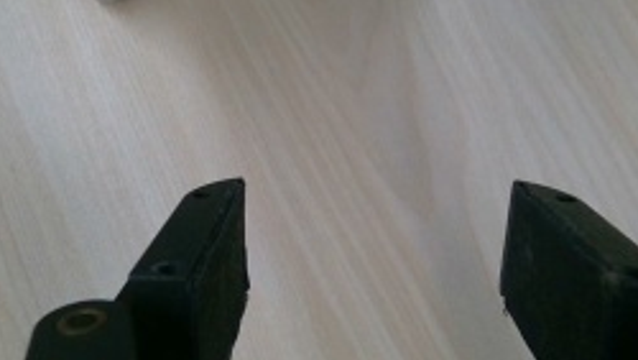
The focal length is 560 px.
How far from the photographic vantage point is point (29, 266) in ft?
0.716

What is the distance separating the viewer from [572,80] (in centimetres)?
21.7

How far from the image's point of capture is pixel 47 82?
22.1 cm

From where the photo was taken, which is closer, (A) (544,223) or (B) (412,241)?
(A) (544,223)

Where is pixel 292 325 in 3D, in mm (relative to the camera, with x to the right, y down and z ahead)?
(-10, 57, 216)

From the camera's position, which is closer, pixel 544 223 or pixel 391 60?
pixel 544 223

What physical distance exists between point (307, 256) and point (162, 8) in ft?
0.374

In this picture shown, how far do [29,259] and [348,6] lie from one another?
0.529 ft

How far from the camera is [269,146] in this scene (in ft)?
0.716

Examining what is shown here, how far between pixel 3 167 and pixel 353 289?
0.147 m

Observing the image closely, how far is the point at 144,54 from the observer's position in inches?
8.67

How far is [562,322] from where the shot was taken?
81 mm

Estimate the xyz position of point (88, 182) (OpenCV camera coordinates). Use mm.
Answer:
(-91, 1, 219)

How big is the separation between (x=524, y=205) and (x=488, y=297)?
131 millimetres

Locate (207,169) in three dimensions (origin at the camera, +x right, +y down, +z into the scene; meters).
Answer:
(-0.044, -0.004, 0.218)

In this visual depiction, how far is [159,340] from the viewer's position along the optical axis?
71mm

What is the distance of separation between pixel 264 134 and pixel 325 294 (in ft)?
0.221

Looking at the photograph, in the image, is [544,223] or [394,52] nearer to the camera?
[544,223]

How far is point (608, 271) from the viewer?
71 millimetres

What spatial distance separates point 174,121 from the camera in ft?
0.719
